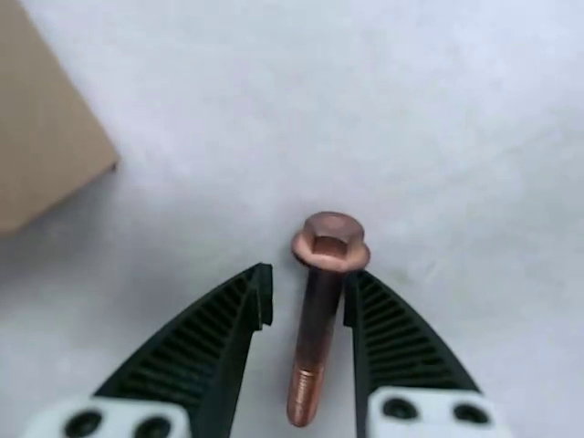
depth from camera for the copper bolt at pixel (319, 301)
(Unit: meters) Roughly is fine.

About 0.12 m.

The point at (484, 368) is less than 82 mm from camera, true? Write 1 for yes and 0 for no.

0

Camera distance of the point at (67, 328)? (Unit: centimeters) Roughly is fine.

About 14 cm.

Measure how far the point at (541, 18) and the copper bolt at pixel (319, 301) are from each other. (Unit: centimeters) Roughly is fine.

About 9 cm.

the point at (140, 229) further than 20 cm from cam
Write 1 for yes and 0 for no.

0

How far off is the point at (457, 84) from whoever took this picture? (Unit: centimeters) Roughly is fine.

About 11 cm.

